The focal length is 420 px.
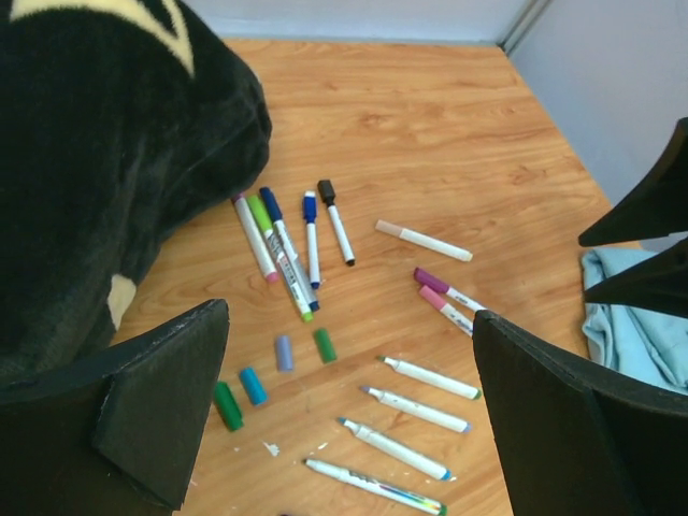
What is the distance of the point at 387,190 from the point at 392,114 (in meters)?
0.139

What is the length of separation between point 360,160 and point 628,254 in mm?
390

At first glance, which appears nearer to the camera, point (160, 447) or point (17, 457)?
point (17, 457)

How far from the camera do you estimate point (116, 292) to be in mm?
280

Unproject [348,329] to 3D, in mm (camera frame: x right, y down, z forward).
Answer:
(-2, 66, 409)

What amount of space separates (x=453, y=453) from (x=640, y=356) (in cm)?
27.9

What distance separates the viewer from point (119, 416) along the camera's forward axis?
0.081 meters

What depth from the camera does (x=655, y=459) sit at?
2.31 inches

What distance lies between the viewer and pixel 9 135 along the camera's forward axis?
19.8 cm

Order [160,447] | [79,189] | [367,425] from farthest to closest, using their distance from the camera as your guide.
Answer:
[367,425]
[79,189]
[160,447]

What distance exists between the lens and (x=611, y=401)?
0.227 feet

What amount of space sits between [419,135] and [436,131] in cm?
3.5

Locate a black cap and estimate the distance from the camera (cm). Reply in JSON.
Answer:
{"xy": [326, 191], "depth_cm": 46.1}

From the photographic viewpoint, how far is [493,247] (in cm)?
53.1

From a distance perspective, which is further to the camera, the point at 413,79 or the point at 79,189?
the point at 413,79

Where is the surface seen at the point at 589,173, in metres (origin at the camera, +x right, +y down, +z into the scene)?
(0.425, -0.157, 0.741)

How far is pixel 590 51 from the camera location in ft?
2.286

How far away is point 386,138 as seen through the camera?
554 millimetres
